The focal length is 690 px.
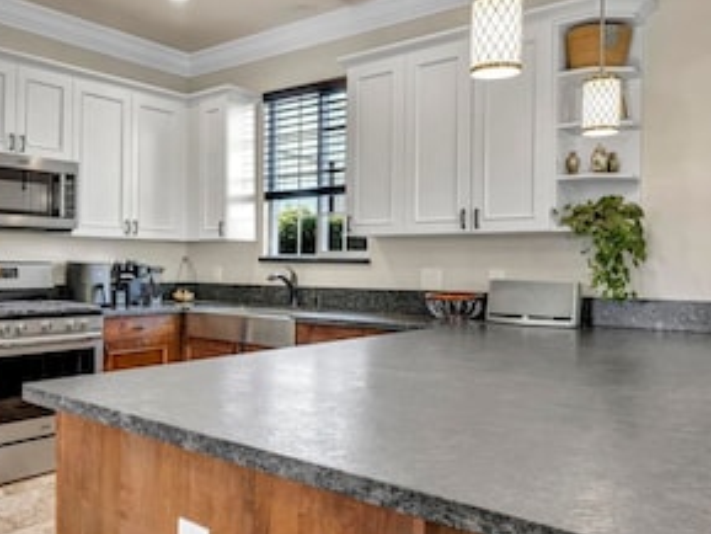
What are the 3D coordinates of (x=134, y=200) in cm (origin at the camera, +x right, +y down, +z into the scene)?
(-153, -45, 454)

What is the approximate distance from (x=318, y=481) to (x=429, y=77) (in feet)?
10.6

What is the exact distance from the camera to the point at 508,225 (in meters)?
3.61

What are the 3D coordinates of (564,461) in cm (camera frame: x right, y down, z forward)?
(29, 28, 107)

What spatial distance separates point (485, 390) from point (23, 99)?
11.1ft

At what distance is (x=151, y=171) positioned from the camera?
15.3 ft

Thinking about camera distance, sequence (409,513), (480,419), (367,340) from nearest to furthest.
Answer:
(409,513)
(480,419)
(367,340)

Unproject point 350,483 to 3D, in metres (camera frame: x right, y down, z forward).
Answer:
(-0.01, 0.29, 0.93)

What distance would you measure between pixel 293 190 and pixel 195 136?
34.6 inches

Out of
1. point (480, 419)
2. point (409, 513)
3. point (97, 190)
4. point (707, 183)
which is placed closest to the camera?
point (409, 513)

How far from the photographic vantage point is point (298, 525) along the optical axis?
1.08 meters

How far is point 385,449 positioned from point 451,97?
299 cm

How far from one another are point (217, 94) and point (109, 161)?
3.00 ft

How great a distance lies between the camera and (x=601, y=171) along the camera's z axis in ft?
11.5

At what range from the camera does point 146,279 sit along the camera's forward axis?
4623 mm

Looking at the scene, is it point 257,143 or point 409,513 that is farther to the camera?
point 257,143

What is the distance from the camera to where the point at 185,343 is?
171 inches

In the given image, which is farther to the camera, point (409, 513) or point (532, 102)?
point (532, 102)

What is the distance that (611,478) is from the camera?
1.00 metres

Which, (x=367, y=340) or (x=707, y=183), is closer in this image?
(x=367, y=340)

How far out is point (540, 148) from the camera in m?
3.53

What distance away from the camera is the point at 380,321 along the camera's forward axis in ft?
12.4

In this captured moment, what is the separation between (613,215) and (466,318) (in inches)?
34.8
